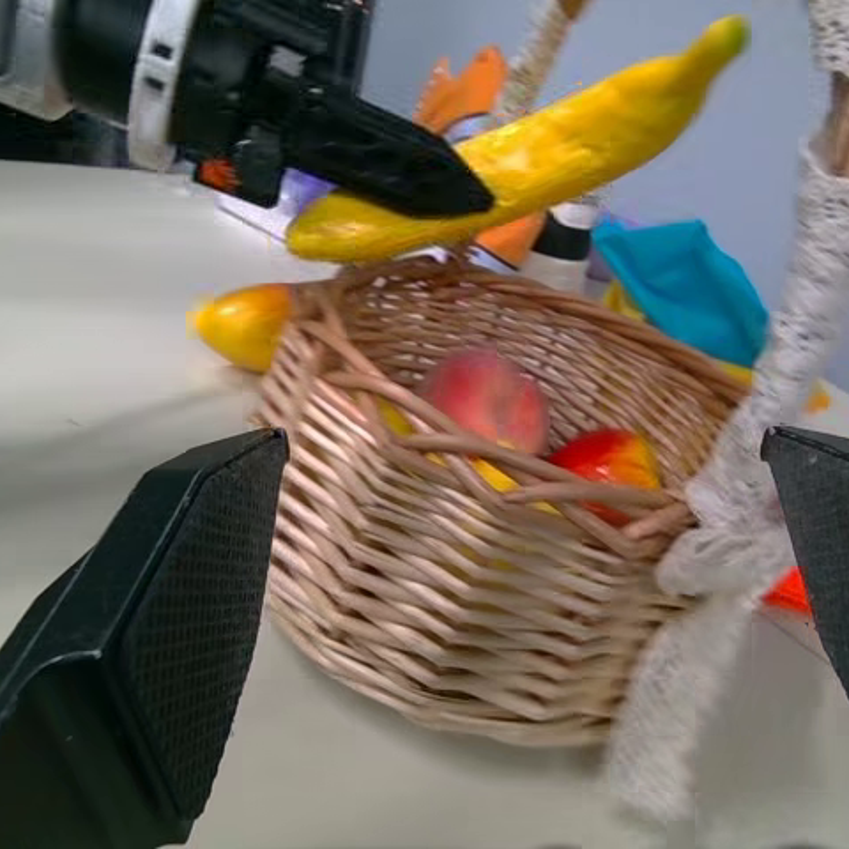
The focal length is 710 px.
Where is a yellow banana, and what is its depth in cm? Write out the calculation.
Pixel: (593, 137)
Opposite edges: (511, 124), (547, 205)
Size in the image = √((547 − 511)² + (205 − 124)²) = 89 px
Physical size ≈ 3.0 cm
Depth = focal length × physical size ÷ size in the image = 710 × 3.0 ÷ 89 = 23.9 cm
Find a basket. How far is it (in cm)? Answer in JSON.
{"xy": [490, 611], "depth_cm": 20.0}
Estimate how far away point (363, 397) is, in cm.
20.0
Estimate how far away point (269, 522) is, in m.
0.096
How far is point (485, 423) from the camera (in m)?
0.301
